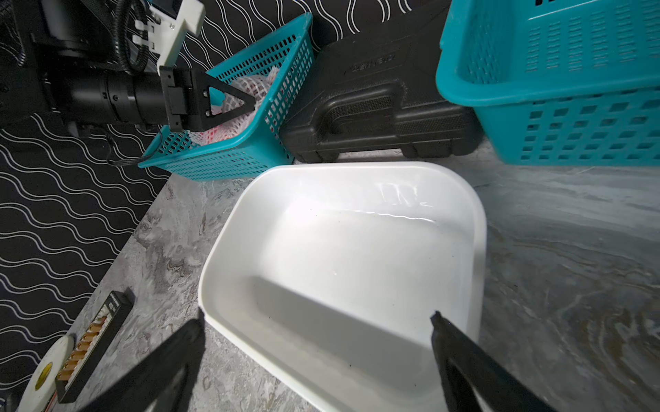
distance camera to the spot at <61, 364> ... 413mm.
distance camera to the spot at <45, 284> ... 508mm.
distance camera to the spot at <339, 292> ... 226mm.
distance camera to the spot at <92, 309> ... 481mm.
